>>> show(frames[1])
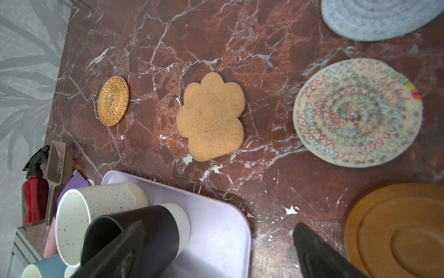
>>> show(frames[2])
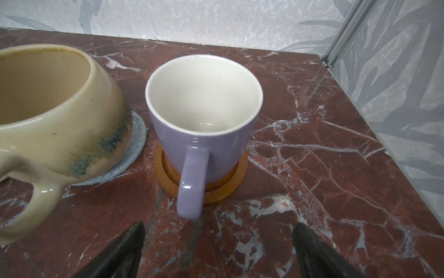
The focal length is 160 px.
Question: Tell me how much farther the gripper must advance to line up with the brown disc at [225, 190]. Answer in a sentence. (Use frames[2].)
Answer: That'd be 6.1 cm.

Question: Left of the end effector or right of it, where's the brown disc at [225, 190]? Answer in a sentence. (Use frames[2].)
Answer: I'd say right.

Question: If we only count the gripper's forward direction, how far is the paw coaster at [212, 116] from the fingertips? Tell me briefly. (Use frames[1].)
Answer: Approx. 16.2 cm.

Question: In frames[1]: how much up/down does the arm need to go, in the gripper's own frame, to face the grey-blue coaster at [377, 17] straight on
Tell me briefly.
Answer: Looks like 12.1 cm up.

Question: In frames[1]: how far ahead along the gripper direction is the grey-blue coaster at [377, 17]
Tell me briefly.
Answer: Close to 13.6 cm.

